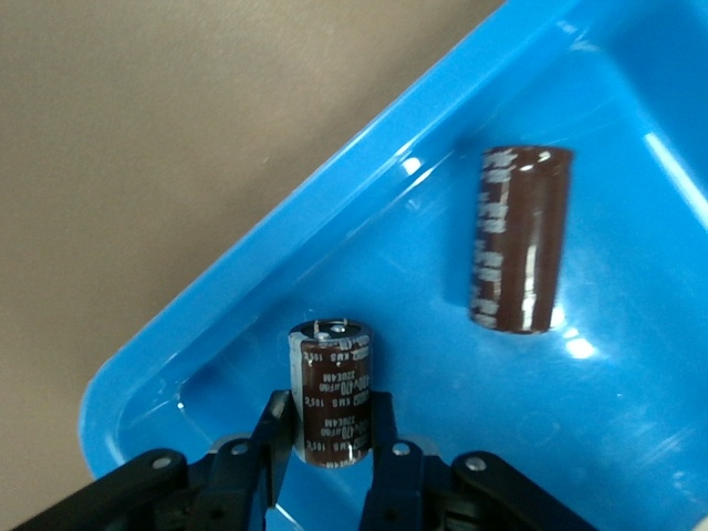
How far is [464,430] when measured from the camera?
18.0cm

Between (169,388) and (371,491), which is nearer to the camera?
(371,491)

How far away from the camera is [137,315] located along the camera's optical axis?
0.568ft

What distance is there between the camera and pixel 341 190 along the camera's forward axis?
0.431 ft

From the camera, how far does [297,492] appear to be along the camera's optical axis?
7.26 inches

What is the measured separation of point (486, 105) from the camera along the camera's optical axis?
14.7 centimetres

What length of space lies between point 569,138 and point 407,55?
6.8cm

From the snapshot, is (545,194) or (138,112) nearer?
(545,194)

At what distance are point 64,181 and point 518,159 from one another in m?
0.17

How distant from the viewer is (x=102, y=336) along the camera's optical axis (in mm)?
175

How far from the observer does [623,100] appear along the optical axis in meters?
0.16

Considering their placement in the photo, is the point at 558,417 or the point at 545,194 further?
the point at 558,417

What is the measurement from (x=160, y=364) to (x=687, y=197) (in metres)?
0.20

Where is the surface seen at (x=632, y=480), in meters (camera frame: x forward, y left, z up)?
(0.185, -0.120, -0.092)

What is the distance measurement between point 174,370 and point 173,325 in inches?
0.81

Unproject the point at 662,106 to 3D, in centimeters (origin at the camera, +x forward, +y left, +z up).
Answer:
(15.3, -11.0, 5.9)

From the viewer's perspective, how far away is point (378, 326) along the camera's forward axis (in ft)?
0.56

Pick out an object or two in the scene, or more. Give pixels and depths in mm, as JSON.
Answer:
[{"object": "upright brown capacitor", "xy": [329, 387], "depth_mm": 142}]
